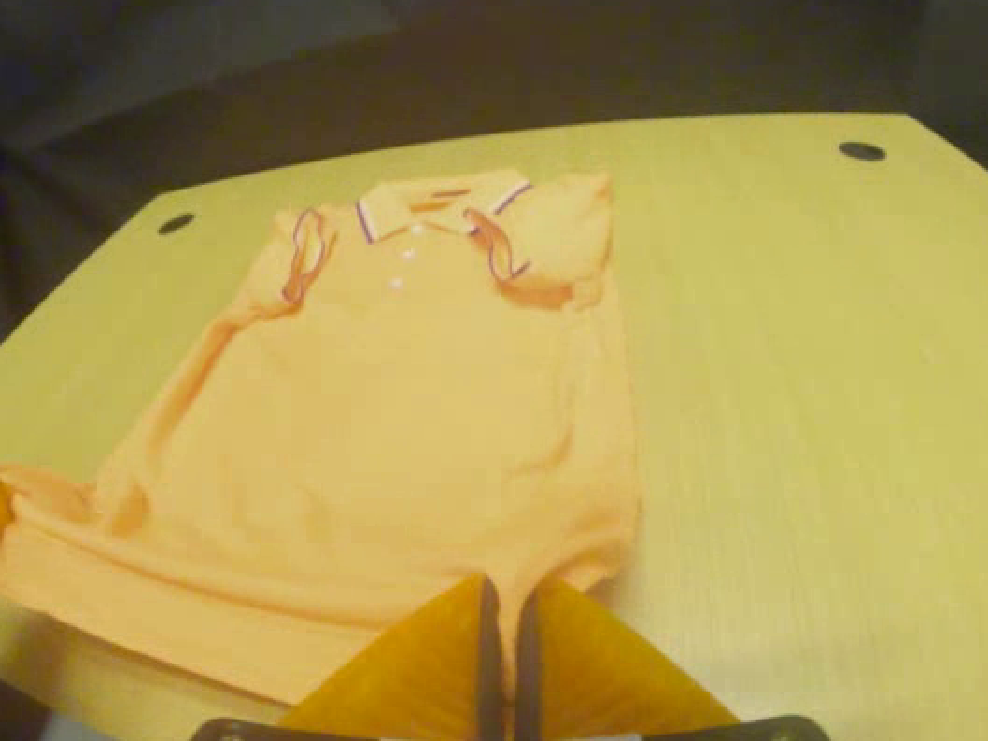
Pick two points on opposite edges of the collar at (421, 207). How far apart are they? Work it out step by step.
True span ~ 15.4 cm
Endpoints: (356, 215), (514, 198)
Span in pixels = sqrt((514 - 356)**2 + (215 - 198)**2) = 159 px
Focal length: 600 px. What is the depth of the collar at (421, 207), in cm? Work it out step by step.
Depth = focal length * true span / span in pixels = 600 * 15.4 / 159 = 58.1 cm
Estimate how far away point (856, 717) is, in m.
0.161
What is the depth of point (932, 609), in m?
0.187
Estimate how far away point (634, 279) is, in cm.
42.2
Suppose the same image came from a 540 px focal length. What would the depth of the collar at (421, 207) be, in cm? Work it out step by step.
Depth = focal length * true span / span in pixels = 540 * 15.4 / 159 = 52.3 cm
